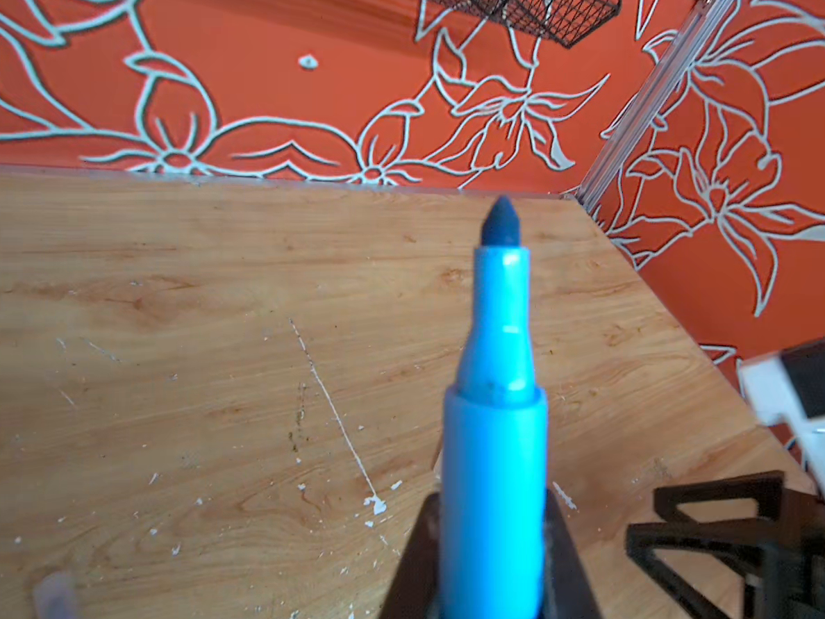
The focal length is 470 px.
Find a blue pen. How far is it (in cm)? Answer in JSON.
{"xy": [492, 499], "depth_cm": 6.3}
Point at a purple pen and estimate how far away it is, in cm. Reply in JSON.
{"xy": [53, 594], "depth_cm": 24.9}
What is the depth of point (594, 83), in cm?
76.0
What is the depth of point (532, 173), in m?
0.833
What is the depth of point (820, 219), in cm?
65.3
